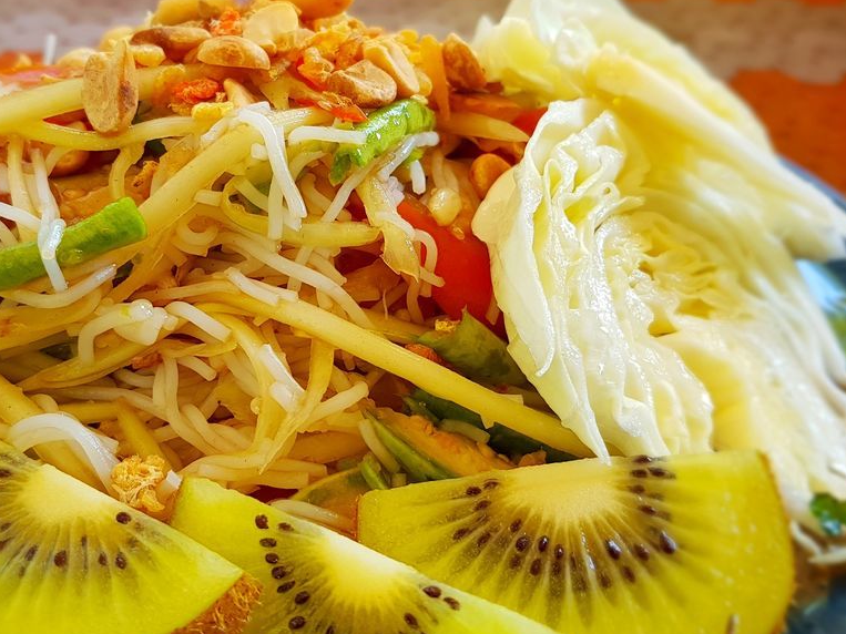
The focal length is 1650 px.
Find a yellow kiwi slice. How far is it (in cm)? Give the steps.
Position in the image: (610, 562)
Edges: (359, 519), (790, 592)
Apparent span = sqrt((790 - 359)^2 + (592 - 519)^2) = 437 px
True span: about 6.5 cm
Distance from the camera = focal length * true span / apparent span = 1650 * 6.5 / 437 = 24.5 cm
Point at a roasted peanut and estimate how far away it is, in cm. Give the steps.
Position in the image: (111, 90)
Edges: (106, 133), (118, 42)
Apparent span = sqrt((118 - 106)^2 + (133 - 42)^2) = 92 px
True span: about 1.6 cm
Distance from the camera = focal length * true span / apparent span = 1650 * 1.6 / 92 = 28.7 cm
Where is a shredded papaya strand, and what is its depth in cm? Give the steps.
Position in the image: (415, 369)
Edges: (233, 286), (588, 451)
Apparent span = sqrt((588 - 233)^2 + (451 - 286)^2) = 391 px
True span: about 6.5 cm
Distance from the camera = focal length * true span / apparent span = 1650 * 6.5 / 391 = 27.4 cm
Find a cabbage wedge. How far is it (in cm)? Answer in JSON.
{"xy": [699, 280], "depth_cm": 31.6}
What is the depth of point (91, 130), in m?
0.287
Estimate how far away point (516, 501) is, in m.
0.253
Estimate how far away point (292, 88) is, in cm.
29.1
